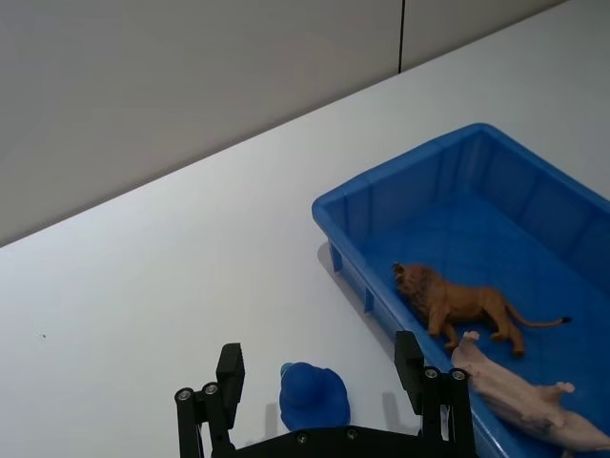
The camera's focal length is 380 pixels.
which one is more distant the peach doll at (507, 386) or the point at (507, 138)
the point at (507, 138)

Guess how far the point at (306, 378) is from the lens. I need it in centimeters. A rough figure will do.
approx. 22 cm

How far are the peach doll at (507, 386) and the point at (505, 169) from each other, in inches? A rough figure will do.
approx. 7 in

